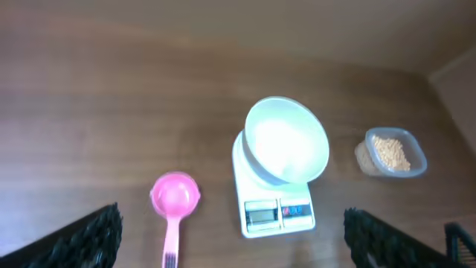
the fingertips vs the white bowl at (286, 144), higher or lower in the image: Lower
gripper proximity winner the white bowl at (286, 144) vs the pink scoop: The pink scoop
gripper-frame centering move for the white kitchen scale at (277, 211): Right: 7.1 cm, down: 25.3 cm
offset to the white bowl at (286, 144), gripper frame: Right: 9.9 cm, down: 16.5 cm, forward: 36.9 cm
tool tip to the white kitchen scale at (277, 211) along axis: 26.8 cm
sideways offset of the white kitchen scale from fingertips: Right: 7.1 cm
